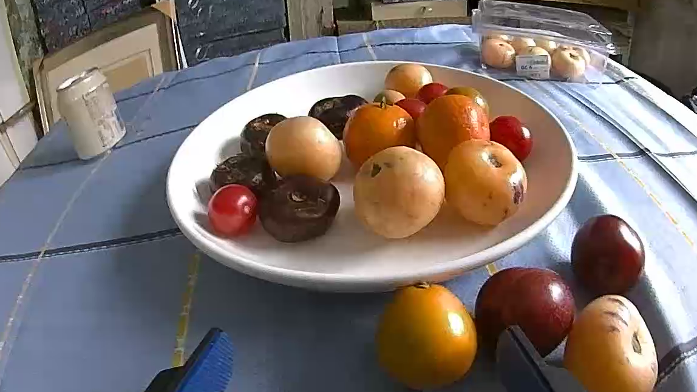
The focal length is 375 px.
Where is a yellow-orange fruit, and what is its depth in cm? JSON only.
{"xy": [426, 337], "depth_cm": 12.1}
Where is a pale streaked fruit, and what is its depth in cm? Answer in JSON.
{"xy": [611, 352], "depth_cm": 10.7}
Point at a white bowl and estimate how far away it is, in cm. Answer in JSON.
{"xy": [194, 158], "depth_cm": 23.0}
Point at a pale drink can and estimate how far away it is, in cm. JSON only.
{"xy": [90, 112], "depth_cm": 29.0}
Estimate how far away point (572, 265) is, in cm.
16.4
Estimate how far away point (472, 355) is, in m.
0.12
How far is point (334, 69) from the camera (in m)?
0.32
